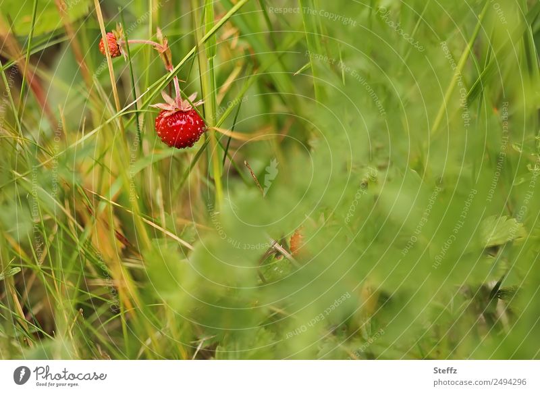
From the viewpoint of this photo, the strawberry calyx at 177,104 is 21 cm away.
